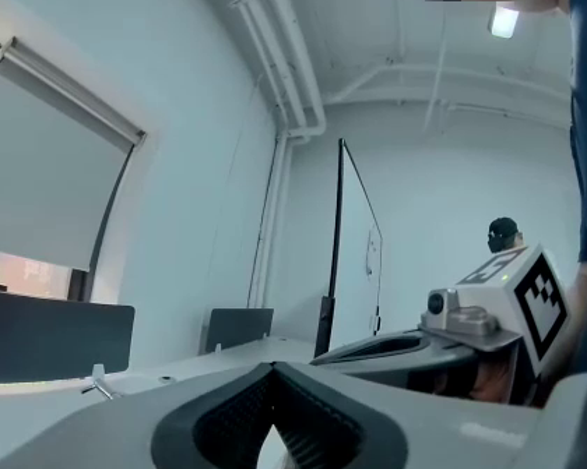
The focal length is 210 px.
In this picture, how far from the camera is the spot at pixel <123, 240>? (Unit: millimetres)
645 millimetres
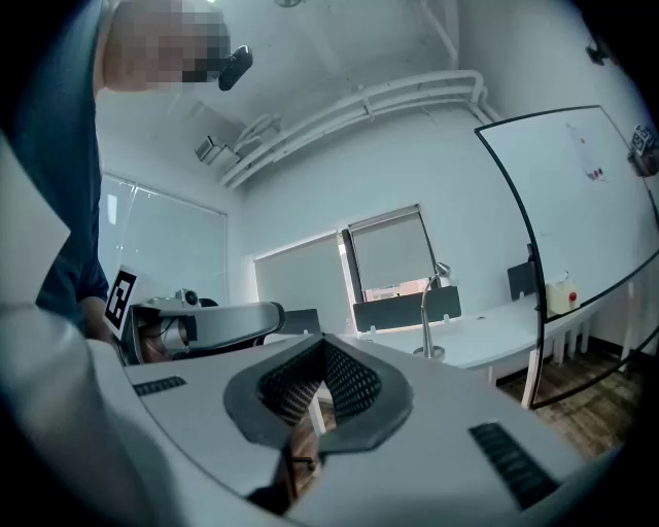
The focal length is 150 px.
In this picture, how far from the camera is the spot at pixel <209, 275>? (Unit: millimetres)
1532 millimetres
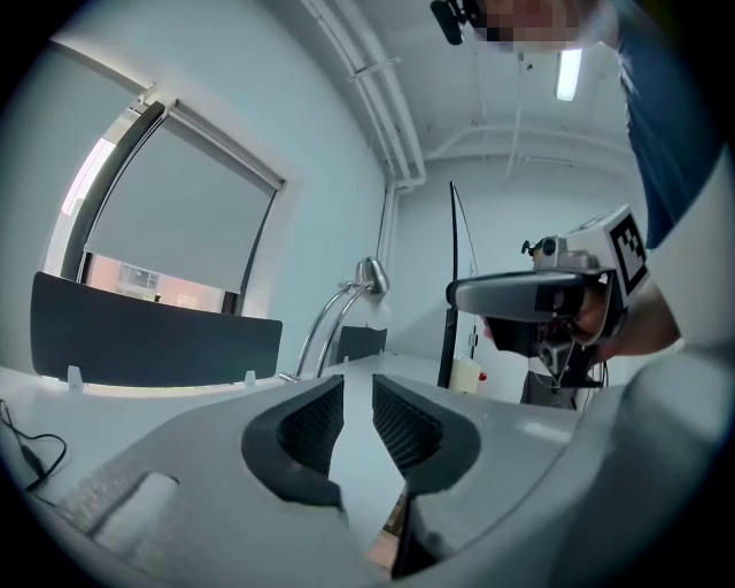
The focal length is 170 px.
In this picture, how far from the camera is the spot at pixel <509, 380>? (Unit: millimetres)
1224 millimetres
